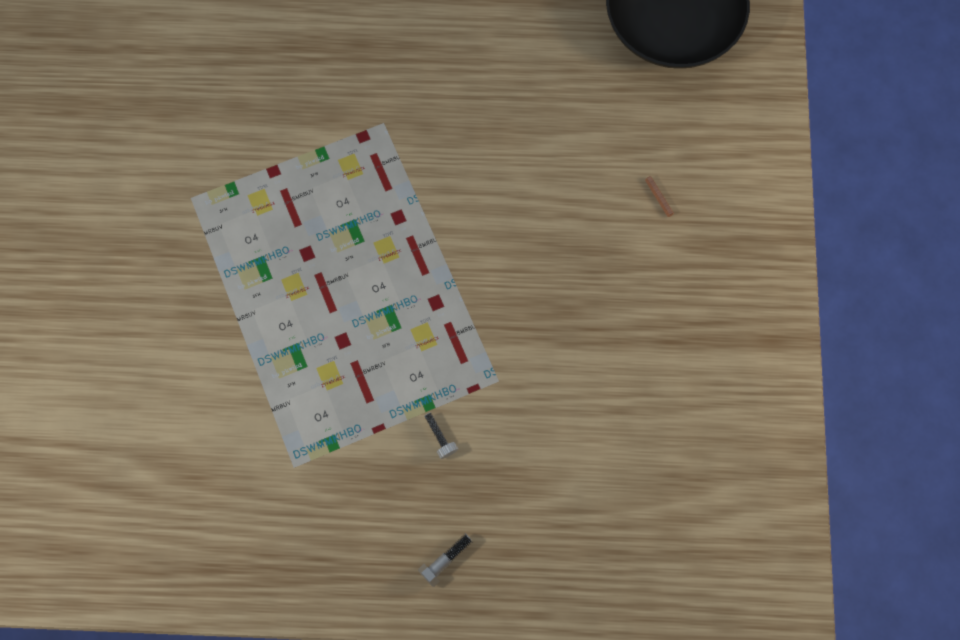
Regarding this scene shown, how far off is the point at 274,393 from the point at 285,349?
44mm

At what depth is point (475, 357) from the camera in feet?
3.43

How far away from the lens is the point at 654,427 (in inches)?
40.41

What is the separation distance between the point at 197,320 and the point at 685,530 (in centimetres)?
50.7

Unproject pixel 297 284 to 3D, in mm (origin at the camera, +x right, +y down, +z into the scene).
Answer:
(-180, -35, 1068)

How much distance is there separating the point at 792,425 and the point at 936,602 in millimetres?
915

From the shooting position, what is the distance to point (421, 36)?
114.5 centimetres

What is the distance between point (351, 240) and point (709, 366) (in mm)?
372

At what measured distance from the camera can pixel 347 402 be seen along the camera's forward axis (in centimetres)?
103.4

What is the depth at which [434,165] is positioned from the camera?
110.3 centimetres

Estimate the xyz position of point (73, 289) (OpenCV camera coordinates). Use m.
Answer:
(-0.400, -0.030, 1.068)

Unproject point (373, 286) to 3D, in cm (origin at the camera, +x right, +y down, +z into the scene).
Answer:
(-10.5, -3.3, 106.7)

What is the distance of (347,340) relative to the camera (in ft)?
3.45

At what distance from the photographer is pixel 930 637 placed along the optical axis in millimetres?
1731

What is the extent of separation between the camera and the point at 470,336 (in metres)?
1.05

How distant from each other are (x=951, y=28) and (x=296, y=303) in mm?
1541

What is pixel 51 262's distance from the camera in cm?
107.6

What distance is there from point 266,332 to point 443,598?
1.002ft
